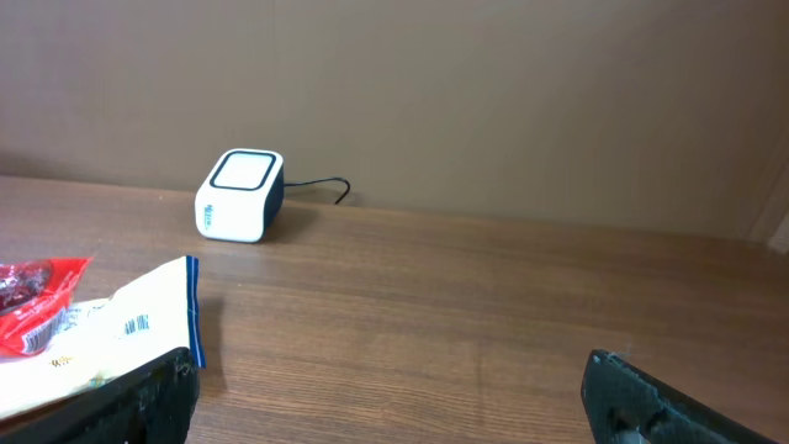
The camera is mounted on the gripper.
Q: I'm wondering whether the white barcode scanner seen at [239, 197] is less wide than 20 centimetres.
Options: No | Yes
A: Yes
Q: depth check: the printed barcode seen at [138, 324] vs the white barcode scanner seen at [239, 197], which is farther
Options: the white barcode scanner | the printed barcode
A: the white barcode scanner
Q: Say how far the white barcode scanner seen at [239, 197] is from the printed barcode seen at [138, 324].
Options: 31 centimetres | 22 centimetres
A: 22 centimetres
